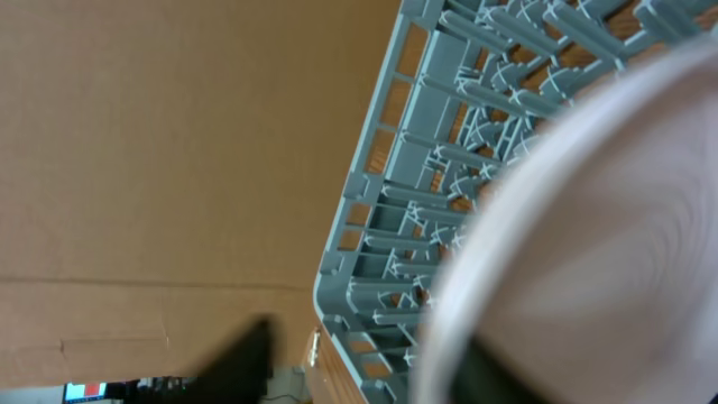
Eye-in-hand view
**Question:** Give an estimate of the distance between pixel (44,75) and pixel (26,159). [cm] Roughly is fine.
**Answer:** About 9 cm

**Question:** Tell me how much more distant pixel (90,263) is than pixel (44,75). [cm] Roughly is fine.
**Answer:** About 7 cm

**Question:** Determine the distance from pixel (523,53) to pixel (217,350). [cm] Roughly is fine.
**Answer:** About 54 cm

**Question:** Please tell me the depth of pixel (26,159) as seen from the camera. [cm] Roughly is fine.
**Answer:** About 37 cm

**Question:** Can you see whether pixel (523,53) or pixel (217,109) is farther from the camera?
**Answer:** Pixel (217,109)

